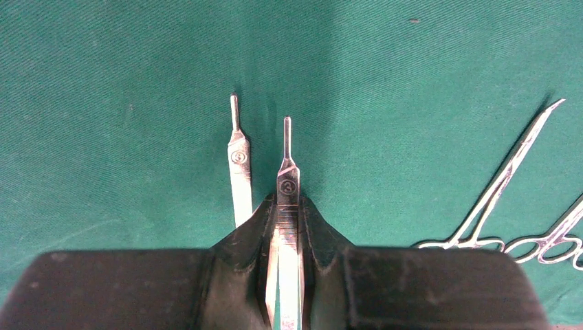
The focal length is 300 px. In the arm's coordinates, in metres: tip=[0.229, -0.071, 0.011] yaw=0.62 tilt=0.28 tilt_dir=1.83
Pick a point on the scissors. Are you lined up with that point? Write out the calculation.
Scissors: at (485, 205)
Where the gripper would land: (286, 202)
Gap right in the image ≈ 0.111 m
Gap up in the image ≈ -0.012 m
Image right, in the arm's axes = (cos(yaw), sin(yaw)) = (cos(0.62), sin(0.62)) = (0.814, 0.581)
Image up, in the arm's axes = (-sin(yaw), cos(yaw)) = (-0.581, 0.814)
Move = gap right · image right + gap up · image up = 0.111 · (0.814, 0.581) + (-0.012) · (-0.581, 0.814) = (0.097, 0.055) m
Target = tip + move = (0.229, -0.071) + (0.097, 0.055) = (0.326, -0.016) m
Distance to move = √(0.097² + 0.055²) = 0.112 m
Lined up (within 0.02 m)? 0.112 ≥ 0.02, so no
